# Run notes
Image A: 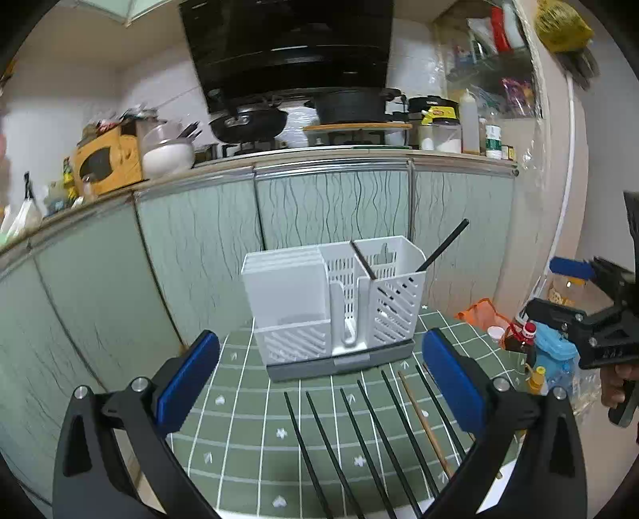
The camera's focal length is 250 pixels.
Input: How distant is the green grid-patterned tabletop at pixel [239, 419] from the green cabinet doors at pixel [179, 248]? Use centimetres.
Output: 63.0 cm.
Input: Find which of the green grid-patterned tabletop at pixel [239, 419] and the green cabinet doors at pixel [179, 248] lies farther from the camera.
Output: The green cabinet doors.
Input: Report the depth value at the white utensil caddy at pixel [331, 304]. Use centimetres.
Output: 31.3 cm.
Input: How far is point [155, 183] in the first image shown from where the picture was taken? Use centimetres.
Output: 62.9 cm.
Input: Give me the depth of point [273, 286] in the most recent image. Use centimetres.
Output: 30.5 cm.
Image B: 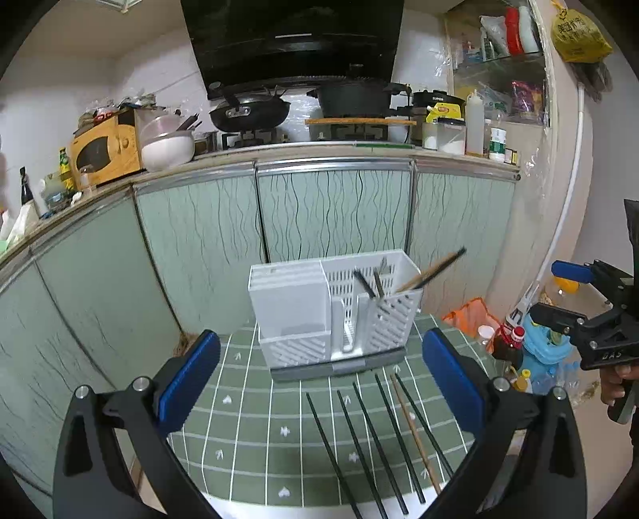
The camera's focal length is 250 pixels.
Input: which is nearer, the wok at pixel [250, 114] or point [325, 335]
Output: Point [325, 335].
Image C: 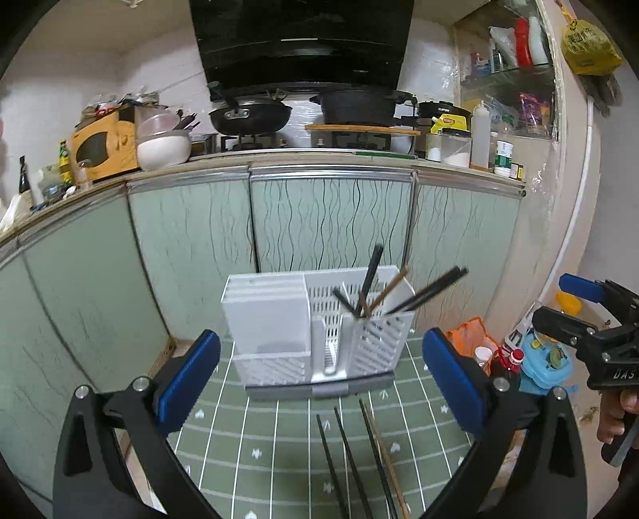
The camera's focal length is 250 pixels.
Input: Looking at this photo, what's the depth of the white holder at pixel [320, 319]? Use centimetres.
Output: 28.3 cm.
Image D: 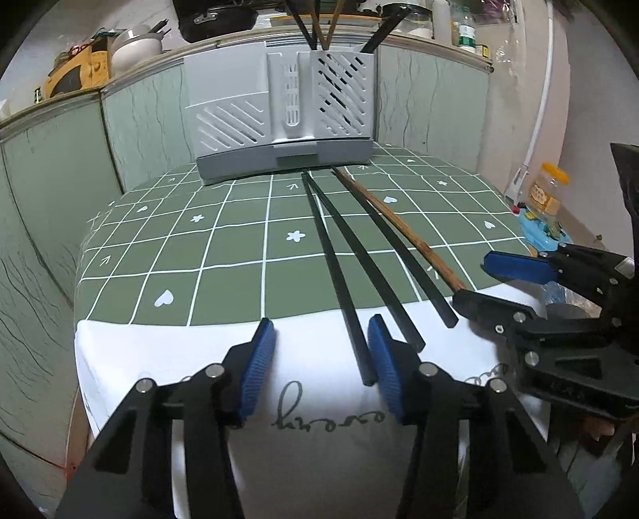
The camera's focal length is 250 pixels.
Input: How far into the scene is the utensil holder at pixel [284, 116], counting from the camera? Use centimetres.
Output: 26.3 cm.
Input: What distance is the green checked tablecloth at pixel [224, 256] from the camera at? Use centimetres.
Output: 17.6 cm.
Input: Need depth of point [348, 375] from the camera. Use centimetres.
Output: 10.8 cm.
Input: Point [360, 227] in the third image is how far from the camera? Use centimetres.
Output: 68.3 cm.
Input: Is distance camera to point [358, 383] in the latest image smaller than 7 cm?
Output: No.
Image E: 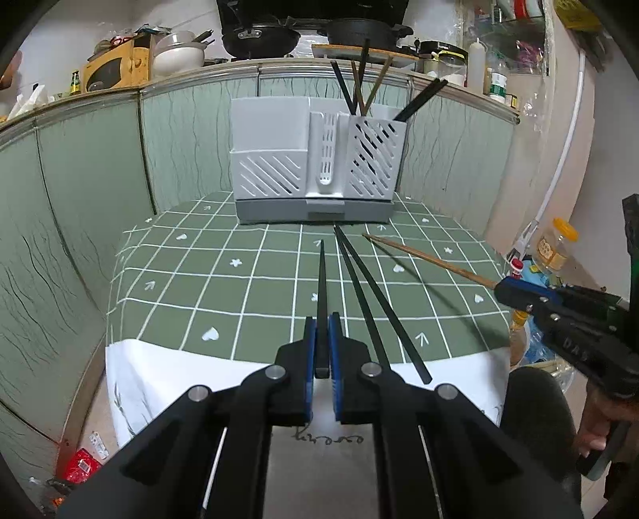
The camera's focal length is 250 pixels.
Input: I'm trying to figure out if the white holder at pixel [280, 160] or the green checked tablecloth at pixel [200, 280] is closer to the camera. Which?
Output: The green checked tablecloth.
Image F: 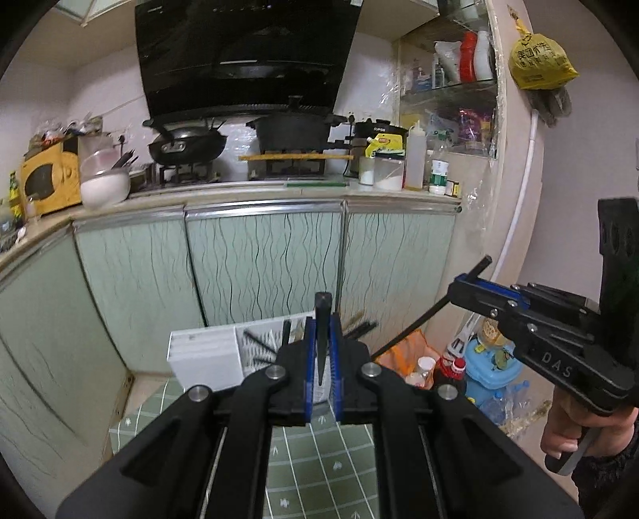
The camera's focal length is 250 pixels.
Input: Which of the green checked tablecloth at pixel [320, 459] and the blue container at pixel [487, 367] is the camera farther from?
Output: The blue container.
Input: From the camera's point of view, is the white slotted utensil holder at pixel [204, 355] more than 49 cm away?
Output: No.
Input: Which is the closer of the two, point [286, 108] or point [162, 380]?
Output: Point [162, 380].
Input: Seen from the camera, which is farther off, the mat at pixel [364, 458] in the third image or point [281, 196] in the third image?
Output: Point [281, 196] in the third image.
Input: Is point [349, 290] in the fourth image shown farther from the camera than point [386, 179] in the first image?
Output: No.
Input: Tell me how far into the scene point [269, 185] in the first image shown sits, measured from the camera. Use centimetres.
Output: 65.7 cm.
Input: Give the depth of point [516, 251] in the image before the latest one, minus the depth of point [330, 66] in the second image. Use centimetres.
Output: -18.2 cm.
